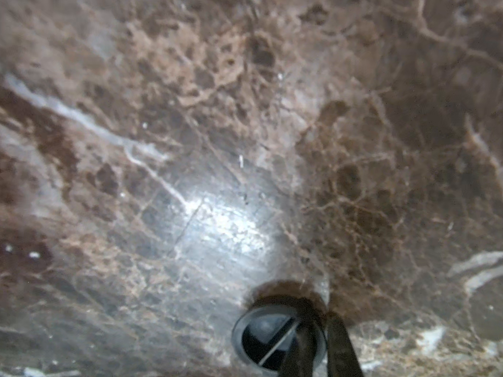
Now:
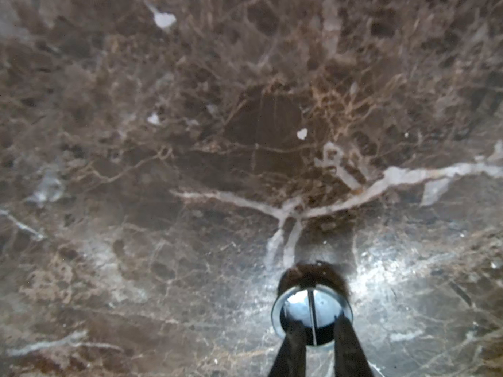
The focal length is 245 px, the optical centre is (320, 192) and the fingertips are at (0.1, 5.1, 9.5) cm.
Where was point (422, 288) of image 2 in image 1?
out of view
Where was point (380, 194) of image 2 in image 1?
out of view
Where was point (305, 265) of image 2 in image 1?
[480, 299]
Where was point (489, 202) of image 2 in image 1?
out of view
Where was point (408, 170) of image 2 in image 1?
out of view
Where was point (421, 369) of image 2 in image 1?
out of view
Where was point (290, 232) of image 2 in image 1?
out of view
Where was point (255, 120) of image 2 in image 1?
out of view
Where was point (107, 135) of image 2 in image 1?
out of view
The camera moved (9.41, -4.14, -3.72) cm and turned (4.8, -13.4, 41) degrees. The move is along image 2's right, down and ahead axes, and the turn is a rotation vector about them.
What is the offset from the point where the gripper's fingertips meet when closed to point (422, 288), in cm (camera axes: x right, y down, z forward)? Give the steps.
In image 1: out of view, so can't triangulate
Estimated depth ≈ 11.0 cm
Right of the camera ≈ 4.6 cm
Down from the camera ≈ 4.0 cm
From the fingertips = (right, down, depth) - fingertips = (4.6, 4.0, 11.0) - (0.1, 5.1, 9.5) = (4.5, -1.1, 1.5) cm
Would closing now pinch that exact spot? no
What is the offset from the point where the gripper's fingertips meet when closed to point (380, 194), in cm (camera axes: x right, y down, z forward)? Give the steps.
In image 1: out of view, so can't triangulate
Estimated depth ≈ 9.8 cm
Right of the camera = (x - centre x) × depth / focal length = (380 - 320) × 9.8 / 245 = 2.4 cm
Down from the camera = (y - centre y) × depth / focal length = (194 - 192) × 9.8 / 245 = 0.1 cm
From the fingertips = (right, down, depth) - fingertips = (2.4, 0.1, 9.8) - (0.1, 5.1, 9.5) = (2.3, -5.0, 0.3) cm
Would closing now pinch that exact spot? no
